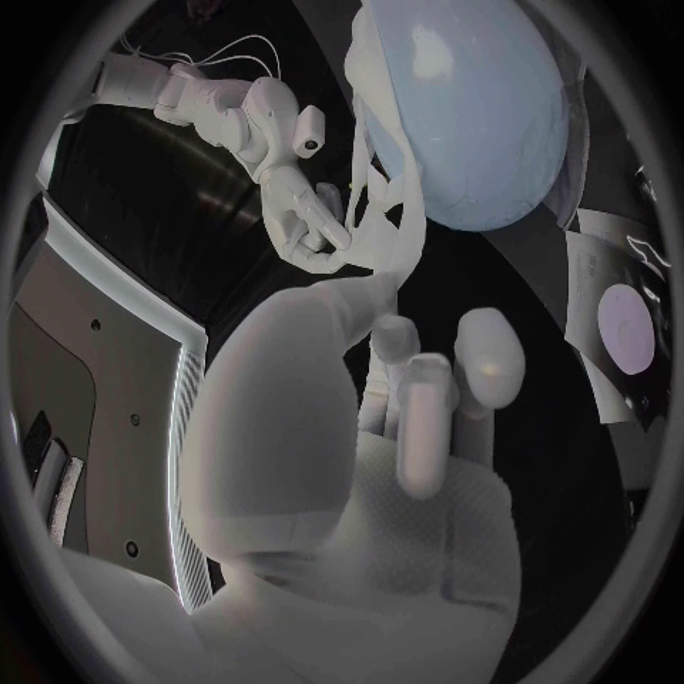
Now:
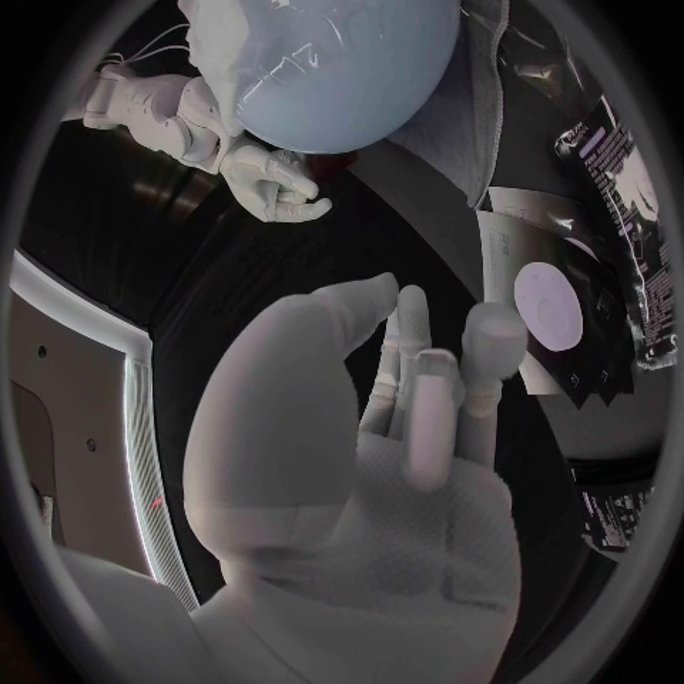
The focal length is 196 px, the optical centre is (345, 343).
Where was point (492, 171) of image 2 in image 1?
[580, 194]
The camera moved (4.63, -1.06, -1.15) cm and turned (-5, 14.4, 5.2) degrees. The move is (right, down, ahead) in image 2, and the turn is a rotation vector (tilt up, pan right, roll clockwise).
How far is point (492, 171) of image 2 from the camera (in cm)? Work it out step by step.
Match in image 1: (580, 194)
Lens distortion: too large to triangulate
Estimated depth ≈ 12.8 cm
